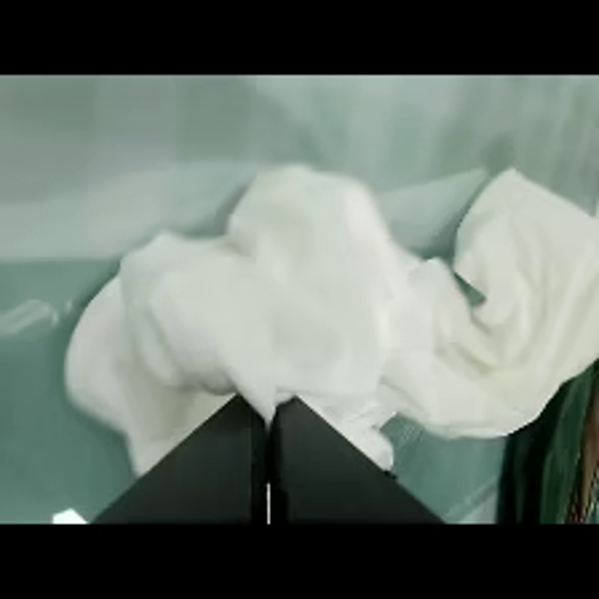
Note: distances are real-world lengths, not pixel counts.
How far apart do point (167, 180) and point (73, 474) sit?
0.386 feet

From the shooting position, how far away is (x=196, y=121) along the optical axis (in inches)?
9.76

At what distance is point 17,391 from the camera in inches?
8.66

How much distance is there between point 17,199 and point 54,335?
0.162 feet

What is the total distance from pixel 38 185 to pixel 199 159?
6.7 cm

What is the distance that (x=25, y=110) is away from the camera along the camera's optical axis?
19.8cm

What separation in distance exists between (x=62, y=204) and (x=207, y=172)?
6.4cm

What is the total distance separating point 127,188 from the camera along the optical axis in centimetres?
23.3

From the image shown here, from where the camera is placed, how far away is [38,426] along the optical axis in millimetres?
229

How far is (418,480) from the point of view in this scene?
49.2cm

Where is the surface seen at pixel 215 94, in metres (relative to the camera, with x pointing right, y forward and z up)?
(-0.025, 0.251, 0.084)

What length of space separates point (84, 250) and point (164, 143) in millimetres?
51

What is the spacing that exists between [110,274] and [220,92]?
84mm

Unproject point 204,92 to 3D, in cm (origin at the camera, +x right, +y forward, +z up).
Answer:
(-2.9, 24.7, 8.4)

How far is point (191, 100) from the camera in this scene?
24.3 cm

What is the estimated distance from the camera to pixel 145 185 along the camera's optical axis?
23.8cm

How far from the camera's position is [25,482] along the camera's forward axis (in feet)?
0.754

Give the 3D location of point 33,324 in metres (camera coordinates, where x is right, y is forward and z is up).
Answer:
(-0.084, 0.219, -0.005)
